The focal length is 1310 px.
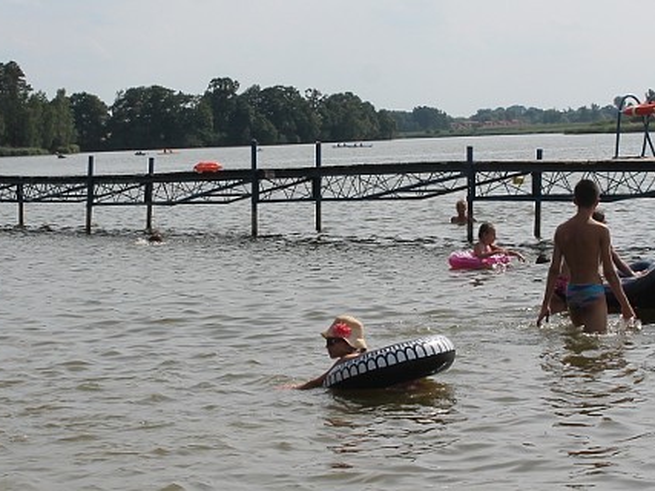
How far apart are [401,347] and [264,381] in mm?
2093

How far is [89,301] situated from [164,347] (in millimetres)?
5699

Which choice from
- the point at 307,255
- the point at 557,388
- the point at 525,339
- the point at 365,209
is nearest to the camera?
the point at 557,388

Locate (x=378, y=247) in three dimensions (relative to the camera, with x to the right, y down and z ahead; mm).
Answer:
(1194, 54, 30917)

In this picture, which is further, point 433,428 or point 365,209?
point 365,209

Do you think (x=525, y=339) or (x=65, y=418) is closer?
(x=65, y=418)

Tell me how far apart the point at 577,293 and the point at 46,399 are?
213 inches

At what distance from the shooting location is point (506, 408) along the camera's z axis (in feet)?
36.3

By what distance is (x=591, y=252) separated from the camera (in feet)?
43.2

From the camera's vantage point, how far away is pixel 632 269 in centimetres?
1693

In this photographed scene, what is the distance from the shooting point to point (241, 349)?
15.2 m

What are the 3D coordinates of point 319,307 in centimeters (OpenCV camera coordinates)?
(-11, 91, 1926)

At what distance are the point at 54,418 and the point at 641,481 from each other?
5.37 metres

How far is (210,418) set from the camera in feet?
37.2

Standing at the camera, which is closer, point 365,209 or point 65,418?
point 65,418

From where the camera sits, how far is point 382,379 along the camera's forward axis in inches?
451

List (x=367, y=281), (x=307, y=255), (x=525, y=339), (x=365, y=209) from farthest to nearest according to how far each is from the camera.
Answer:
(x=365, y=209) > (x=307, y=255) > (x=367, y=281) > (x=525, y=339)

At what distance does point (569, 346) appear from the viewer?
13726mm

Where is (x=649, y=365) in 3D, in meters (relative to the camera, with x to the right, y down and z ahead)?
(3.16, 1.18, 12.68)

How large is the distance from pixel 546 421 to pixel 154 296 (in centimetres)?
1171

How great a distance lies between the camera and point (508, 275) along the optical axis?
2204 centimetres

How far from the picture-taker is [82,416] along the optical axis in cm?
1163

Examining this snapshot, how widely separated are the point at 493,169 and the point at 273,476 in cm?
2136
